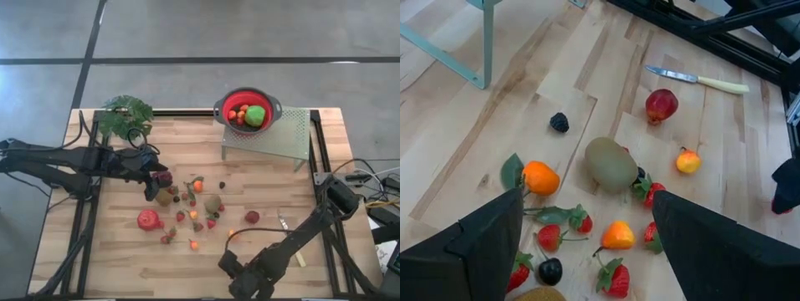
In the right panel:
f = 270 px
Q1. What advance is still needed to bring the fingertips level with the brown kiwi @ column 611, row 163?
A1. 19.5 cm.

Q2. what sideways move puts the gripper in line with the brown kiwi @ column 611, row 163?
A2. 4.3 cm to the right.

